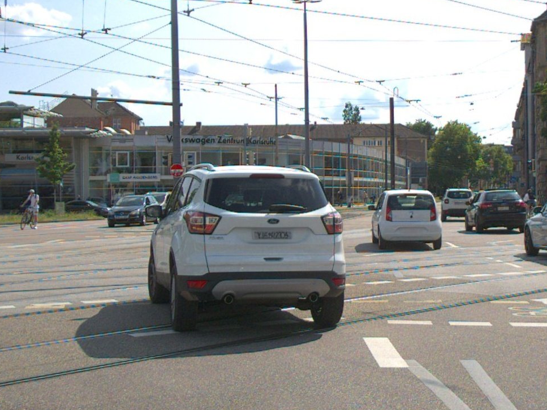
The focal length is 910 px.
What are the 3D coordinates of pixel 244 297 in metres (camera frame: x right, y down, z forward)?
(-0.27, 0.84, 8.69)

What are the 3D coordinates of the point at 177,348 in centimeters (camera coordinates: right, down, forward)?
(-89, 128, 861)

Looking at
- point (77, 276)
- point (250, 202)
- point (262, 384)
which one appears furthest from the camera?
point (77, 276)

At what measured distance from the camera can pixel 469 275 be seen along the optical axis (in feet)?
50.7

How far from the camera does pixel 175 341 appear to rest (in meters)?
9.00

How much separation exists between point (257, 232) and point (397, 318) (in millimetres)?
2473

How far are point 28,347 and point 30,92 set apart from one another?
36.3 m

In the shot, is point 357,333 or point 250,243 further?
point 357,333

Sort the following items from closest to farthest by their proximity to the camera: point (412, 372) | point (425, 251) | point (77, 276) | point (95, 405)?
point (95, 405)
point (412, 372)
point (77, 276)
point (425, 251)

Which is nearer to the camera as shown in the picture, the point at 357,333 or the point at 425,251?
the point at 357,333

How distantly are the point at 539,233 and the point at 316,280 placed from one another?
12323 millimetres

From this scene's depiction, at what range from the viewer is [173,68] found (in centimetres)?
4163

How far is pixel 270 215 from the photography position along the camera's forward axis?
873 centimetres

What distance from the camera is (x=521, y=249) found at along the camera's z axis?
21.8 meters

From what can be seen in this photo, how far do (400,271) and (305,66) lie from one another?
48.1m

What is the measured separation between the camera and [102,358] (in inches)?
318

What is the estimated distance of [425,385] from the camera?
273 inches

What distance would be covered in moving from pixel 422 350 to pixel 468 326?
161 cm

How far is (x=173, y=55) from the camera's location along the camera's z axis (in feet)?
137

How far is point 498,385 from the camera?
6954 millimetres

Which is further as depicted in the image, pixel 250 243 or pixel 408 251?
pixel 408 251

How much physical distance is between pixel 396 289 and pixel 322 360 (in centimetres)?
547

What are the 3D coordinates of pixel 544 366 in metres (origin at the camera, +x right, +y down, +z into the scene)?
(2.30, 1.31, 7.66)
